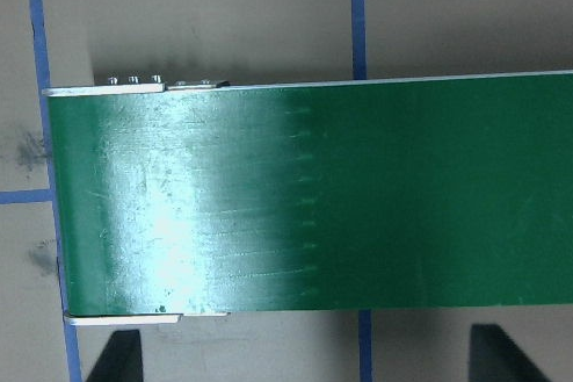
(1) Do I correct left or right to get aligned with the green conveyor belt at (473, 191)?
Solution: Right
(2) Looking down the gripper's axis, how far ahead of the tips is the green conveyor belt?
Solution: 18.8 centimetres
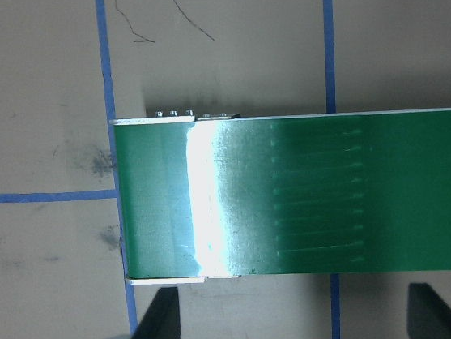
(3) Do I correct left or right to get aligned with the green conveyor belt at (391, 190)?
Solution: Right
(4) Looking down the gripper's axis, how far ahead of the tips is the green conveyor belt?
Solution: 18.9 centimetres
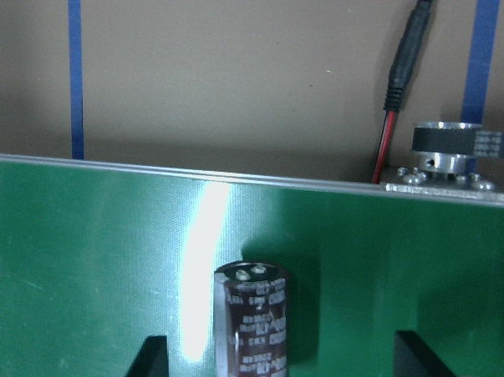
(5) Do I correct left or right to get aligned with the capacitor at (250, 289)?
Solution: Left
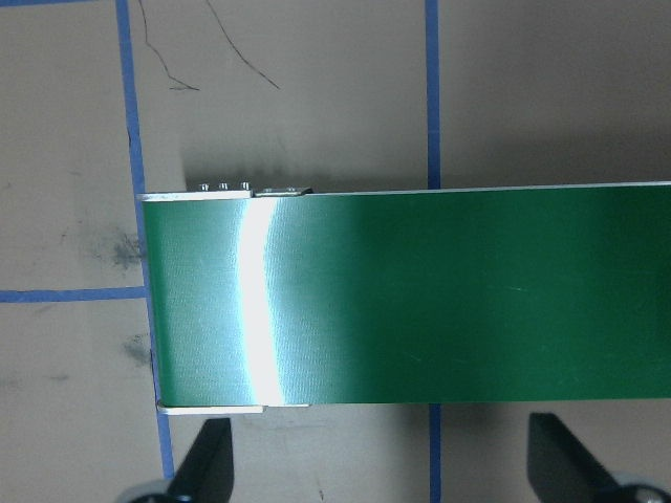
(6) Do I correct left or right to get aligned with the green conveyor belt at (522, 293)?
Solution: Right
